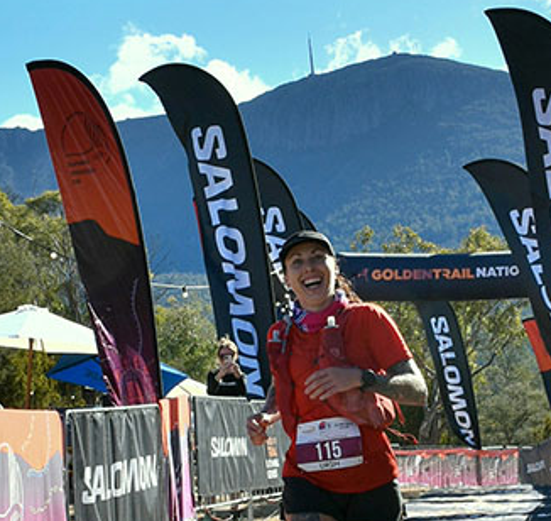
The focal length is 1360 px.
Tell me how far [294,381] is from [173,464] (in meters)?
7.01

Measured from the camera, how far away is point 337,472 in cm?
483

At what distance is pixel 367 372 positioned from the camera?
15.6 feet

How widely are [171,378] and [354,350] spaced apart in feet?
54.9

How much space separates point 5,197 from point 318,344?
2206 inches

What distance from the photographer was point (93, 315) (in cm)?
1216

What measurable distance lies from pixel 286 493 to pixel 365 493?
0.29 metres

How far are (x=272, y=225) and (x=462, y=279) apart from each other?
8.17 m

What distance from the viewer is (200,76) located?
15.3 metres

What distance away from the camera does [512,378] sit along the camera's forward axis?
74.0m

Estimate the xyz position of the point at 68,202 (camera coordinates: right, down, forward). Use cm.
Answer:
(-189, -53, 1243)

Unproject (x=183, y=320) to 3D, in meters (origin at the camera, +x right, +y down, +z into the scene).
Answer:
(-4.39, 2.86, 64.99)

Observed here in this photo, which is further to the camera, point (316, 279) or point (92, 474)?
point (92, 474)

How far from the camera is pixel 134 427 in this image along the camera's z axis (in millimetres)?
10648

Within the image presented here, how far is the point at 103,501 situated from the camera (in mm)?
9711

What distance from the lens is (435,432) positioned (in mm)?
54803

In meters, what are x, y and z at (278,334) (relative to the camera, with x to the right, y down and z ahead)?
(0.01, 0.27, 5.06)

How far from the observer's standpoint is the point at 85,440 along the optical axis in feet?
30.7

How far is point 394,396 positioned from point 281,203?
15.9 m
